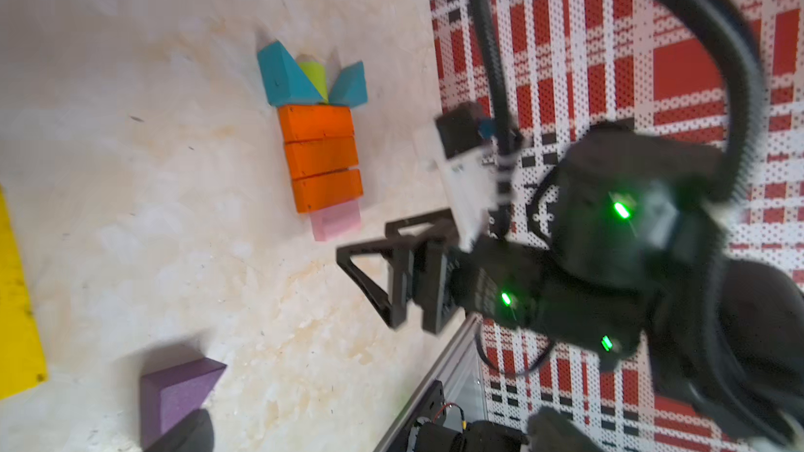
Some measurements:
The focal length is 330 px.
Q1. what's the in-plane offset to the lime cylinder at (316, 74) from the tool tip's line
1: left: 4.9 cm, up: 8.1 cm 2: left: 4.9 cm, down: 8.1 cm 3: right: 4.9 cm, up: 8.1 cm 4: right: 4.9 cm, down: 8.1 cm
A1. 1

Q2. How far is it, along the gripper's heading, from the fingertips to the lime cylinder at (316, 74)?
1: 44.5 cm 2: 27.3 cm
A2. 2

